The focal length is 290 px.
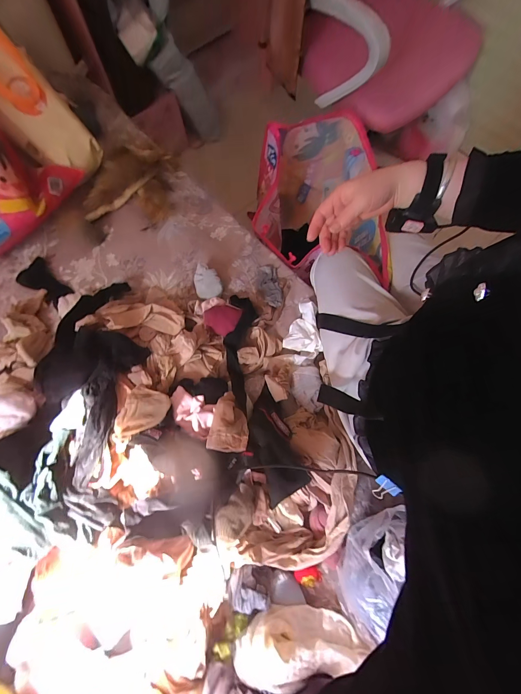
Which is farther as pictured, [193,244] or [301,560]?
[193,244]

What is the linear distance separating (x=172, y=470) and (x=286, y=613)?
11.10 inches

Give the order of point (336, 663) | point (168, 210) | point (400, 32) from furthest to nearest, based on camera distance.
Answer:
point (400, 32) → point (168, 210) → point (336, 663)

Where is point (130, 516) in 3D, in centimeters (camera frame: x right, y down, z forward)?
(-18.7, 24.4, 42.3)

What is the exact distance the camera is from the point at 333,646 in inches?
17.67

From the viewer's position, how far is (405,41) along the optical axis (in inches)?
35.72

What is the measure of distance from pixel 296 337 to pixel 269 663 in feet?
1.70

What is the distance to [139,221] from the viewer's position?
27.56 inches

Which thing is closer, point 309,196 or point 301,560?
point 301,560

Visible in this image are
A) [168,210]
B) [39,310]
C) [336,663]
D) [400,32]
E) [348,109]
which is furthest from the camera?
[400,32]

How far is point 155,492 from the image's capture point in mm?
458

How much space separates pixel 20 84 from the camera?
589mm

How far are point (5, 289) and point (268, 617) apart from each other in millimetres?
843

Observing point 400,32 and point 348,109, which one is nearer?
point 348,109

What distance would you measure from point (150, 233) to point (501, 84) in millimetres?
1322

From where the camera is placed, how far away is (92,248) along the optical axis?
69.1cm

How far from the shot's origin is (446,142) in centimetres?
106.3

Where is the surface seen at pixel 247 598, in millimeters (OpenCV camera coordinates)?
(-19, 376, 438)

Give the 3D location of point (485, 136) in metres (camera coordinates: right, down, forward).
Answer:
(0.874, -0.818, 1.140)

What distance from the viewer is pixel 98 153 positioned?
2.273 ft

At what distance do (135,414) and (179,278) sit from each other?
33.9 cm

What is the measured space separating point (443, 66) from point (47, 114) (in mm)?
1124

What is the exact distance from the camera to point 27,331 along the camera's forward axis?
0.60 metres
